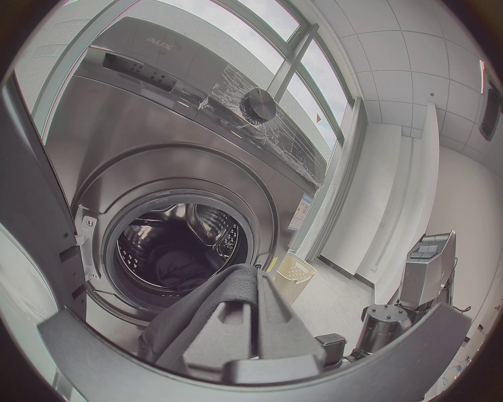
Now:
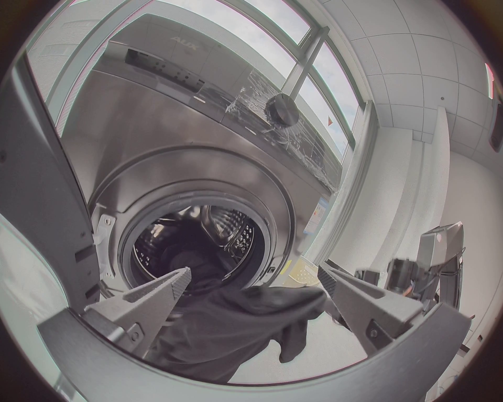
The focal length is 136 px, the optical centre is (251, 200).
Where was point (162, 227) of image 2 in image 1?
[150, 228]
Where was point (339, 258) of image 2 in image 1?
[330, 254]
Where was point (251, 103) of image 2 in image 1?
[225, 99]
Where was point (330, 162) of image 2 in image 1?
[313, 157]
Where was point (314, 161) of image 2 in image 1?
[295, 156]
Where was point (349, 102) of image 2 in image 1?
[337, 99]
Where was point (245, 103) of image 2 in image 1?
[219, 99]
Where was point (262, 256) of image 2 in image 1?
[246, 254]
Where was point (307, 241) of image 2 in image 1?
[293, 237]
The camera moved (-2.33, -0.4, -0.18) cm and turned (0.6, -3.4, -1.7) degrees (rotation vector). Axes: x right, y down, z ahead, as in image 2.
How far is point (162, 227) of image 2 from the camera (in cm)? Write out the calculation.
Match in image 1: (150, 228)
Lens distortion: too large to triangulate
Depth by eye ≈ 44.5 cm
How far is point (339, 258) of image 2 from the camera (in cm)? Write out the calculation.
Match in image 1: (330, 254)
Lens distortion: too large to triangulate
Depth by eye ≈ 194.8 cm
